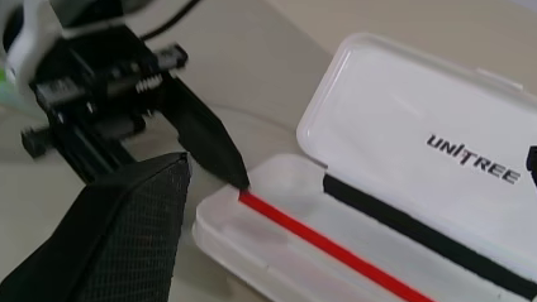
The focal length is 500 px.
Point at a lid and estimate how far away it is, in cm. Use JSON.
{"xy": [431, 134], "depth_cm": 27.7}
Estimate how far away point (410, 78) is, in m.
0.292
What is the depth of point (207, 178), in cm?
30.5
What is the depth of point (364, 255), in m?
0.265
